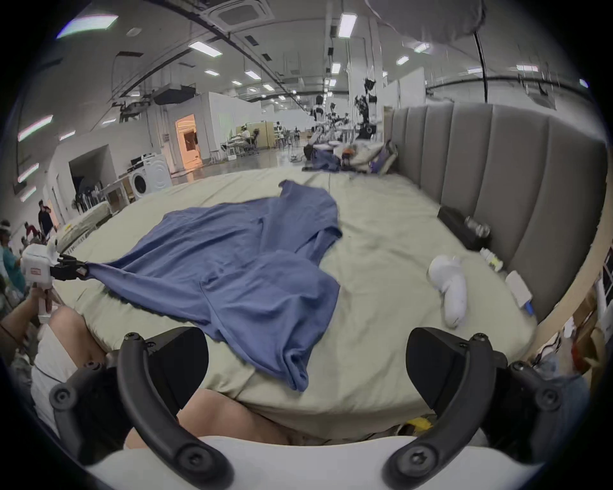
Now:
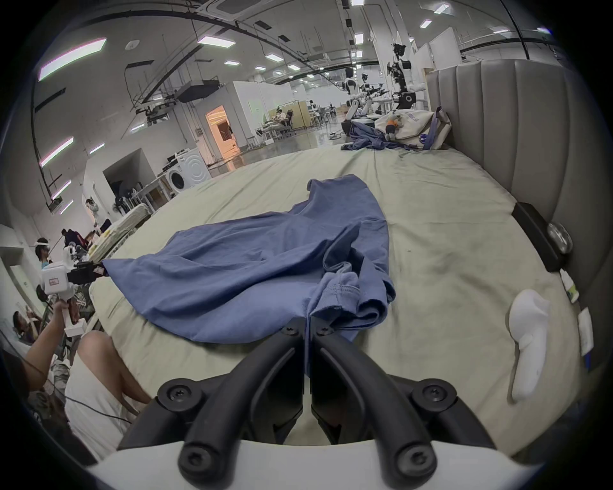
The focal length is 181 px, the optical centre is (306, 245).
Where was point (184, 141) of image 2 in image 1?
[149, 145]
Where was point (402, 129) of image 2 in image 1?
[356, 156]
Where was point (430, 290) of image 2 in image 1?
[364, 257]
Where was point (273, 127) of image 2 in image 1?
[238, 143]
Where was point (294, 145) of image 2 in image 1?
[255, 164]
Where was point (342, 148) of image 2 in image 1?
[303, 169]
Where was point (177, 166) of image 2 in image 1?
[142, 168]
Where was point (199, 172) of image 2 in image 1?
[162, 179]
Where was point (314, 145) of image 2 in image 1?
[275, 165]
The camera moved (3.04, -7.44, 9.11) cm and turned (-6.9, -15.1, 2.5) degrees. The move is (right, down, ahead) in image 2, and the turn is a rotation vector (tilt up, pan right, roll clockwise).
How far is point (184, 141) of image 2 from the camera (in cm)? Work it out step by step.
Match in image 1: (149, 145)
Lens distortion: too large to triangulate
Depth: about 570.4 cm
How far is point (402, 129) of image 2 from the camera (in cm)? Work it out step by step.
Match in image 1: (356, 156)
Lens distortion: too large to triangulate
Depth: about 58.3 cm
